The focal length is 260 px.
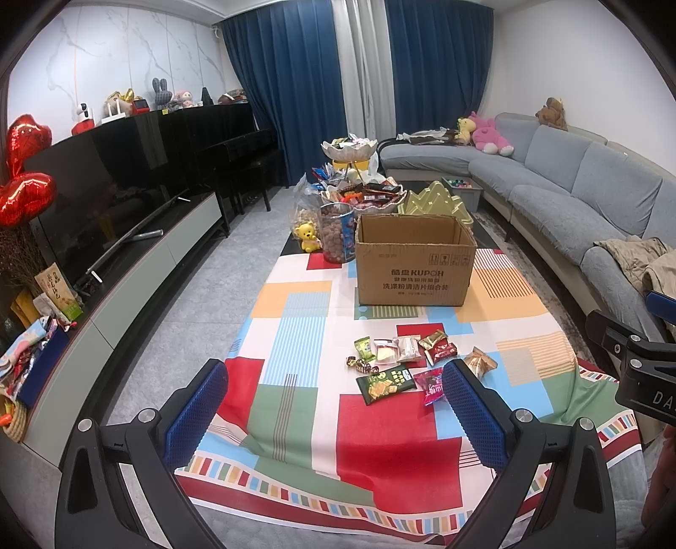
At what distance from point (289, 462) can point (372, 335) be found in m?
0.276

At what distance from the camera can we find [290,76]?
6.658 ft

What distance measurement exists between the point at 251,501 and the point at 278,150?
113.48 inches

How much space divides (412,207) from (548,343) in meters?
0.474

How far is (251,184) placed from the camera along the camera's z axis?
2135mm

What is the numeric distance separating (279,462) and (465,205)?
201.5cm

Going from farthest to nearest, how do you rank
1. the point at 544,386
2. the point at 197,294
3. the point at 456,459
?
the point at 197,294
the point at 544,386
the point at 456,459

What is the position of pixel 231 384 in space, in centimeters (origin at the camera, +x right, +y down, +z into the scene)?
(-18.9, 17.8, 42.7)

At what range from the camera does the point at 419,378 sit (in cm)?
39.3

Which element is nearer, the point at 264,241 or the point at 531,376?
the point at 531,376

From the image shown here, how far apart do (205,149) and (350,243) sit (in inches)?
61.22

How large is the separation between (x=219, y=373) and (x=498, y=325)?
52.9 cm

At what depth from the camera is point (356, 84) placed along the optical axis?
2069 mm

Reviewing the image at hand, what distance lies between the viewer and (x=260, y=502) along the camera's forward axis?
18.0 centimetres

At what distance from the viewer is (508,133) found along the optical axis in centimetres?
179.2

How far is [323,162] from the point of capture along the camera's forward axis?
8.599 feet

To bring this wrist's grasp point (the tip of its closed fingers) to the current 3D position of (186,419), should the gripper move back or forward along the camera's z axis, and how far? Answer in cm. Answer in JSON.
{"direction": "back", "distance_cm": 6.1}

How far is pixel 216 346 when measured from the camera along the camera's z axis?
1.040 m

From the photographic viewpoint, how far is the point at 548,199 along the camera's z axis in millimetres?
933

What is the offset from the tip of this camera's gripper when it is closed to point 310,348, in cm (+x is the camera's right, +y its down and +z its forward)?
(-4.6, 8.1, 34.9)

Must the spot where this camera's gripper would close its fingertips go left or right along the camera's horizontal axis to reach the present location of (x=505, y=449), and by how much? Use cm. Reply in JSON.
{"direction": "right", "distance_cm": 5.2}

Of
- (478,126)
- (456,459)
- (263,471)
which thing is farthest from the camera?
(478,126)

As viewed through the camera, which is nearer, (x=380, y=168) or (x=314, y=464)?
(x=314, y=464)

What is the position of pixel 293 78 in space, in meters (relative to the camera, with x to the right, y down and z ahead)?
(-0.430, -2.161, 2.021)

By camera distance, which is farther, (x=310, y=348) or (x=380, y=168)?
(x=380, y=168)

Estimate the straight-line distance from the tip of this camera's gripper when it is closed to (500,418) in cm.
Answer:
8.6

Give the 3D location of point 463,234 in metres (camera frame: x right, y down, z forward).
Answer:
(0.274, -0.112, 0.498)
